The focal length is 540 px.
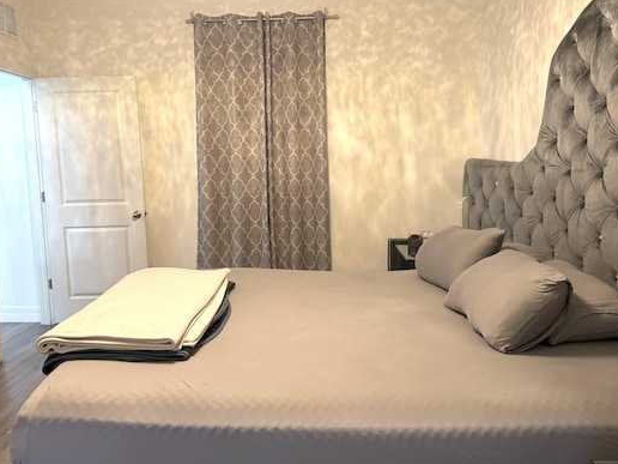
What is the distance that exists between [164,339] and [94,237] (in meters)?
2.98

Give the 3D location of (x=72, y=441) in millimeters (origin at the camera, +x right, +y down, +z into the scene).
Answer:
(-644, 570, 1495)

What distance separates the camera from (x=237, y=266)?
173 inches

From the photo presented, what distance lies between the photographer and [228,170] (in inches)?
171

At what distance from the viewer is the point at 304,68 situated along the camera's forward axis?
4.23 m

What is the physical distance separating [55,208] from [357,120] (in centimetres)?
254

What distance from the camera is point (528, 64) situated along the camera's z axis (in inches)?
128

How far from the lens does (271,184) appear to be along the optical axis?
4.32 m

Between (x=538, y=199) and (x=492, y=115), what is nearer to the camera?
(x=538, y=199)

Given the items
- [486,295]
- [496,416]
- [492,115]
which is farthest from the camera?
[492,115]

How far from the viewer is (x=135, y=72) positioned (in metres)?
4.33

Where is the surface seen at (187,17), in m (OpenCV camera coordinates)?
(-0.96, -1.70, 4.25)

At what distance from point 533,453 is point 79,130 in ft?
13.2

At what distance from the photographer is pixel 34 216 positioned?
4443 mm

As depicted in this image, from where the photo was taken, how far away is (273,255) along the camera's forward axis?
438cm

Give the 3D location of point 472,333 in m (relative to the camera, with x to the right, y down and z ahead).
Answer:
(0.60, 0.37, 1.99)

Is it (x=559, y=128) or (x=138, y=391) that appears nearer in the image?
(x=138, y=391)

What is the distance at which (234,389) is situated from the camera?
156 centimetres

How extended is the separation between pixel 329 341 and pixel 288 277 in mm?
1041

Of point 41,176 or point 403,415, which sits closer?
point 403,415

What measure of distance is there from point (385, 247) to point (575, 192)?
228 cm

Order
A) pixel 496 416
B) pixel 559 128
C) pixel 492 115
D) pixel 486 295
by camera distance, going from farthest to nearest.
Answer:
pixel 492 115 > pixel 559 128 > pixel 486 295 > pixel 496 416

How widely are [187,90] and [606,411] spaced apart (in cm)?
375
